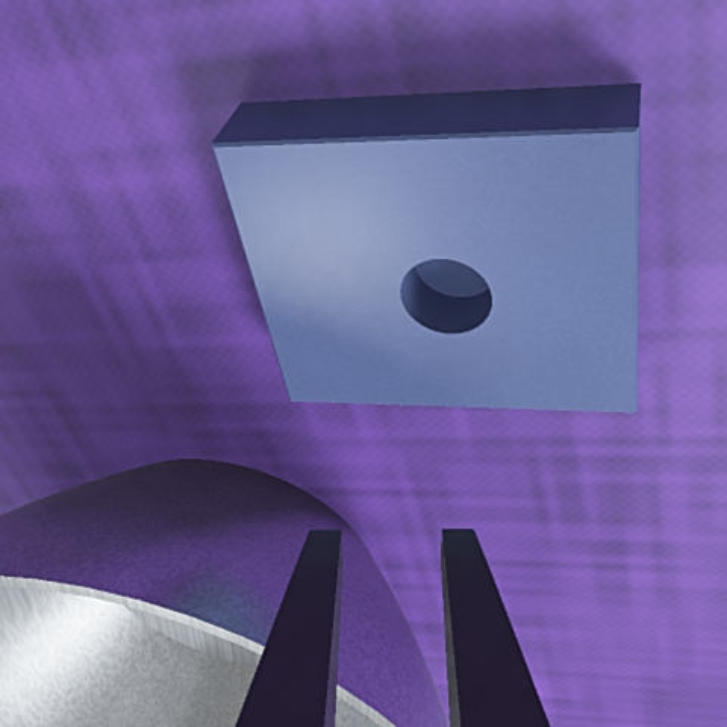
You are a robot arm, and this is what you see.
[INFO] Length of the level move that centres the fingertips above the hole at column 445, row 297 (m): 0.018
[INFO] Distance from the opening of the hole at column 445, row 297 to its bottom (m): 0.010
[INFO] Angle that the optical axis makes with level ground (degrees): 46
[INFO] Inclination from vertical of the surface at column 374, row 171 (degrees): 90
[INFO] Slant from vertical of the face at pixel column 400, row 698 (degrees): 16
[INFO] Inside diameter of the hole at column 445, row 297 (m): 0.015
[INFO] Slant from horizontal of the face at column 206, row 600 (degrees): 75
